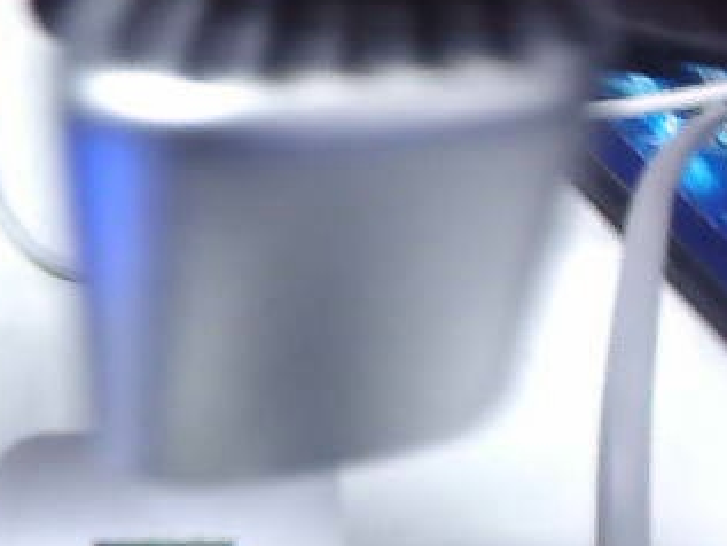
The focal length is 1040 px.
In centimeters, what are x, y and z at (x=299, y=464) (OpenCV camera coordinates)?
(-0.4, 1.1, 6.0)

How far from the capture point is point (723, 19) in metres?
0.287

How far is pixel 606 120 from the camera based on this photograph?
26.1cm

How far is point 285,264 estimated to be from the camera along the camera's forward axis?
2.05 inches

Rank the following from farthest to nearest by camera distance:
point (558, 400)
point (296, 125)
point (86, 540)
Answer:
point (558, 400) > point (86, 540) > point (296, 125)

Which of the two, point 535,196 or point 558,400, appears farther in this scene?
point 558,400

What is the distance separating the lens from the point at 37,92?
0.838ft

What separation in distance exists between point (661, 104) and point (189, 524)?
0.664 feet

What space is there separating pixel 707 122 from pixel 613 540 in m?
0.112

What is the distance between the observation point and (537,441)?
21.3 cm

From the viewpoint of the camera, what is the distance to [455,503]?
20.2 centimetres

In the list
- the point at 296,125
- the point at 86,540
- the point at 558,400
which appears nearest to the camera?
the point at 296,125

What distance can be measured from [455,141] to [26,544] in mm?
57

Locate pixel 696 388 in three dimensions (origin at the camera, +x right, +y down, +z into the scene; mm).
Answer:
(70, 25, 226)

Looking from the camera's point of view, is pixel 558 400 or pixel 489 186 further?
pixel 558 400

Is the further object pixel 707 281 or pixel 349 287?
pixel 707 281

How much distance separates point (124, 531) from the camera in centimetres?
8.8

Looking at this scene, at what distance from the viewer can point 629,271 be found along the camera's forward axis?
0.768ft

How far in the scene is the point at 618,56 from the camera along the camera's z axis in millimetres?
272

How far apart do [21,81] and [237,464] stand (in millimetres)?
220

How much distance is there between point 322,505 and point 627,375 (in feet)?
0.470

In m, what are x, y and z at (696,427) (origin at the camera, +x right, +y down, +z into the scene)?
(0.068, 0.032, 0.220)
